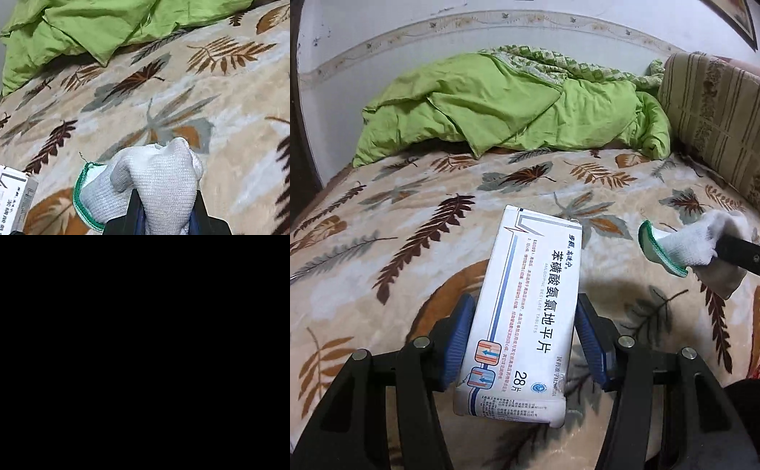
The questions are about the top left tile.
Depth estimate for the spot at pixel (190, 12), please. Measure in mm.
585 mm.

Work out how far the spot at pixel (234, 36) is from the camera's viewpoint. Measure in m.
0.463 m.

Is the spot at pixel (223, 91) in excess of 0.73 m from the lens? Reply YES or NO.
NO.

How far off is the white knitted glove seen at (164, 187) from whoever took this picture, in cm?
10.7 cm.

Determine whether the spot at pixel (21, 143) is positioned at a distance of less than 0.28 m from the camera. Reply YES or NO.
NO.

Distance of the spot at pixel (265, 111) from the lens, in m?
0.272 m.

